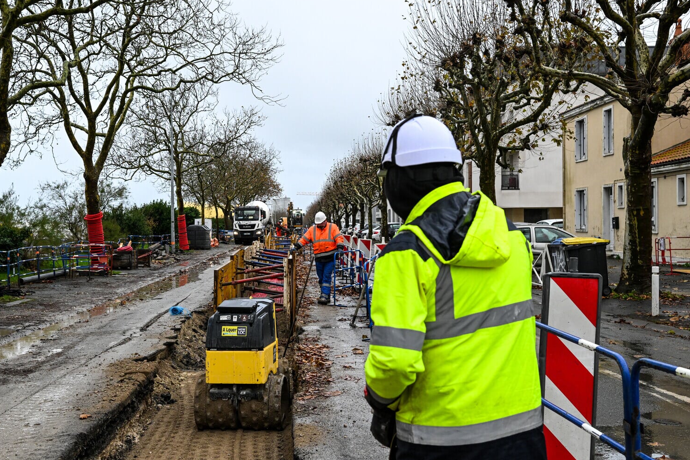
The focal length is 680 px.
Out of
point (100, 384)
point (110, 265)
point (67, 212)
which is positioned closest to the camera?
point (100, 384)

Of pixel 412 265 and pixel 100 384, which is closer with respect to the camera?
pixel 412 265

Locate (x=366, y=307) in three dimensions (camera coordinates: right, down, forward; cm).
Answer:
(38, 139, 1221)

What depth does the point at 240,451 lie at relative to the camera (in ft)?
20.1

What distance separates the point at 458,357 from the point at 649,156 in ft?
48.6

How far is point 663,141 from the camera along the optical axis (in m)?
29.2

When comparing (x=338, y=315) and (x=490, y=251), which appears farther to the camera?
(x=338, y=315)

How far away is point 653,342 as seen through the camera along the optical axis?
10.3 meters

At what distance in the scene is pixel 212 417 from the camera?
6.44 m

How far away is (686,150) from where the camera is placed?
85.2ft

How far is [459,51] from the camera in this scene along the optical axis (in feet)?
69.0

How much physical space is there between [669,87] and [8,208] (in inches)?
816

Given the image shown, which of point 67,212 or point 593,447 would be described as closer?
point 593,447

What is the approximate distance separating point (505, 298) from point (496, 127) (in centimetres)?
2053

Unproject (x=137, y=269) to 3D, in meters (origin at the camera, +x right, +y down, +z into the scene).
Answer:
(-8.38, 1.57, 27.18)

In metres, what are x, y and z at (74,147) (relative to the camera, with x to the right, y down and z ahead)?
(-10.17, -3.09, 25.34)

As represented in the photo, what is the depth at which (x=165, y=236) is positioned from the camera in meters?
40.9

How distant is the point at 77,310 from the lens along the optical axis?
14739 mm

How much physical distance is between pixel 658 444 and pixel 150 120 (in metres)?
36.5

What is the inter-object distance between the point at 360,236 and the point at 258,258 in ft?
62.8

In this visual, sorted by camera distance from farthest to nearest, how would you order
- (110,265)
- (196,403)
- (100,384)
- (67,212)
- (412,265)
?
(67,212)
(110,265)
(100,384)
(196,403)
(412,265)

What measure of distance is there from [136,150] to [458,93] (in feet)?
74.6

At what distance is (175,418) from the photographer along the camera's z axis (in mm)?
7386
